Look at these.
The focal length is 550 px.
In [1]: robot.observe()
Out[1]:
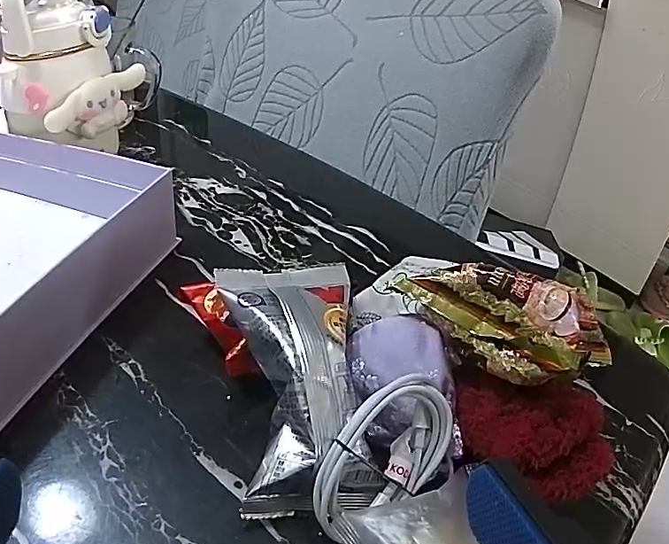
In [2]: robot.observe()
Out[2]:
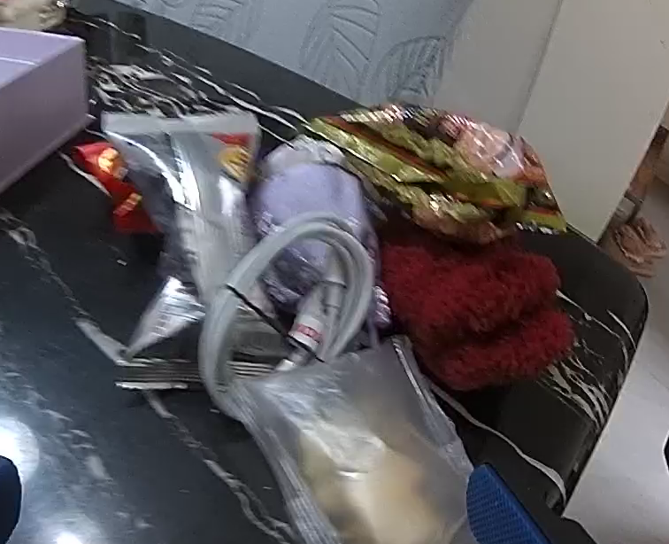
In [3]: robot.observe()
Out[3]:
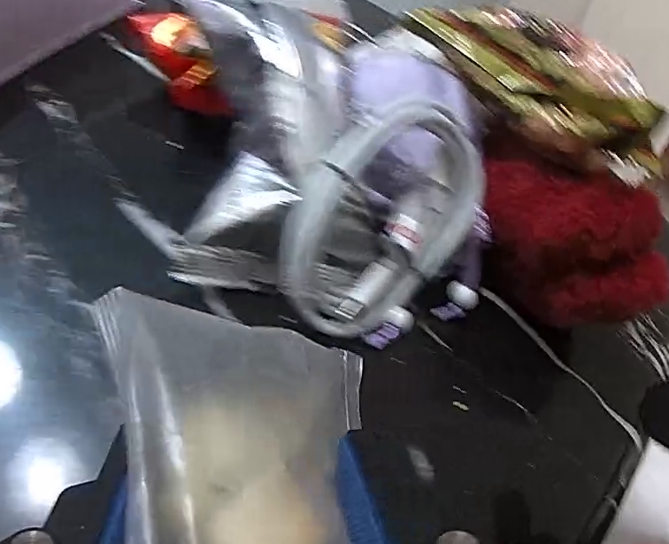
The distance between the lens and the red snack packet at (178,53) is 0.201 m.
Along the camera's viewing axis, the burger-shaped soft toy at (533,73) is 0.174 m out.
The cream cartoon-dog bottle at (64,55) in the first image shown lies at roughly 0.346 m from the camera.
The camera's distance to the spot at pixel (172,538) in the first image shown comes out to 0.205 m.
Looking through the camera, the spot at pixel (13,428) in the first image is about 0.231 m away.
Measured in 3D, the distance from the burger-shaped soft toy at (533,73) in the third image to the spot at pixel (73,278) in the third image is 0.168 m.
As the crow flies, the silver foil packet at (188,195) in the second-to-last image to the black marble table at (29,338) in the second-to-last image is 0.088 m.
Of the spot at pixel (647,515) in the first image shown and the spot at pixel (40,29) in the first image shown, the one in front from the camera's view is the spot at pixel (40,29) in the first image shown.
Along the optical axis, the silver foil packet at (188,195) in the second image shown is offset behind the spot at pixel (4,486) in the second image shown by 0.099 m.
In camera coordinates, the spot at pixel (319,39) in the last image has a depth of 0.164 m.
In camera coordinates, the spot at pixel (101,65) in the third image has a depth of 0.226 m.
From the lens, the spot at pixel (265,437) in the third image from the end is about 0.255 m away.
